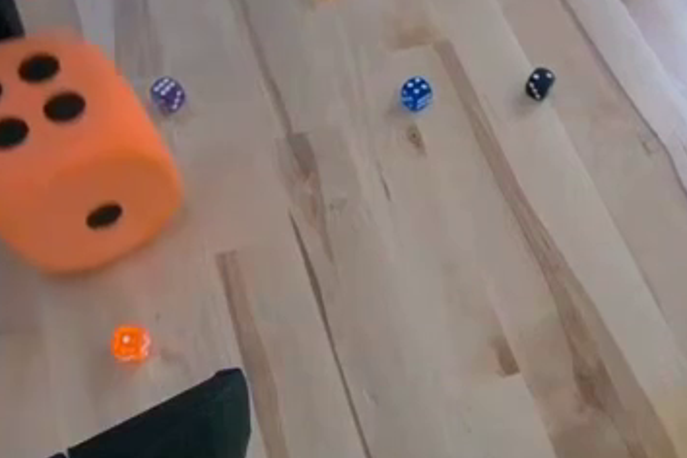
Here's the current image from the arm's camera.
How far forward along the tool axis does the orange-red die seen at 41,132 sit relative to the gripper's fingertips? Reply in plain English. Along the tool axis, the orange-red die seen at 41,132 sits beyond the tool tip by 17.0 cm.
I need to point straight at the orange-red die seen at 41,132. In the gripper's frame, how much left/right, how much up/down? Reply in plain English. The in-plane displacement from the gripper axis to the orange-red die seen at 41,132 amounts to 17.4 cm to the left and 2.9 cm up.
